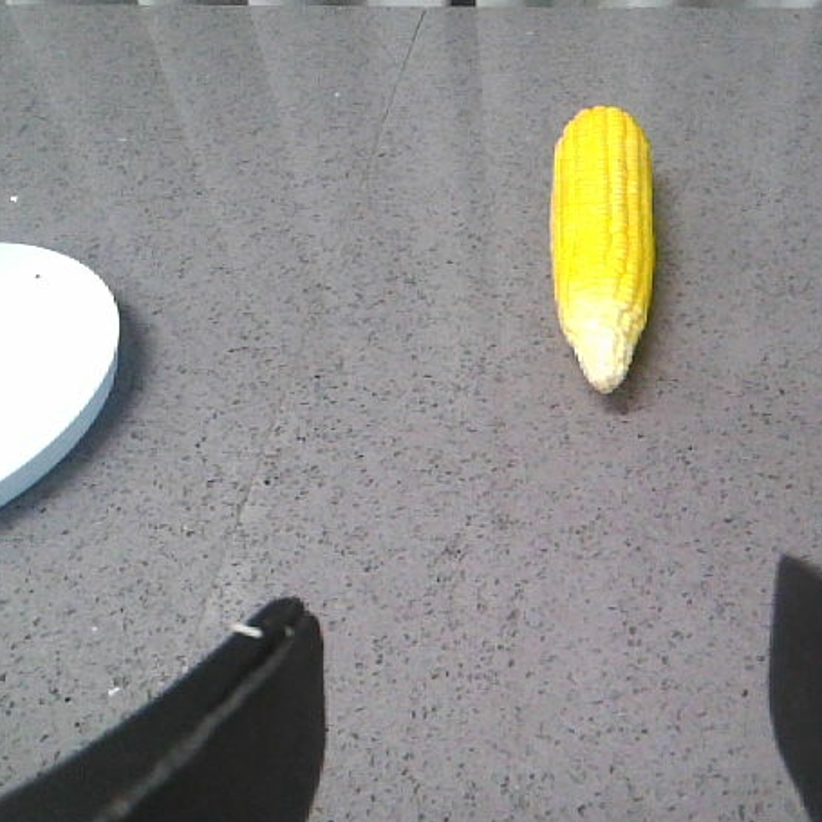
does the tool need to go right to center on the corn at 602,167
Yes

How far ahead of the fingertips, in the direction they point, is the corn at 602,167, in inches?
13 in

